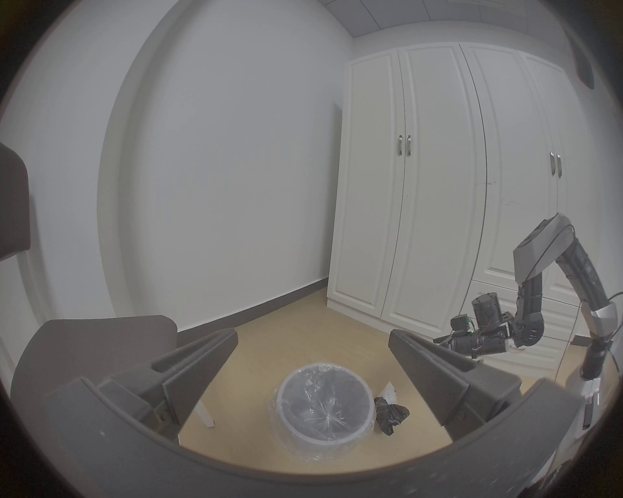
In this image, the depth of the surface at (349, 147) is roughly 90 cm.
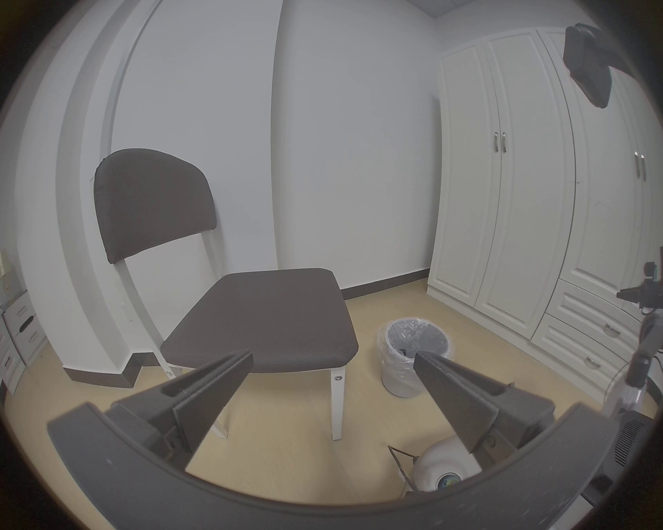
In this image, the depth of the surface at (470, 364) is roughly 64 cm.
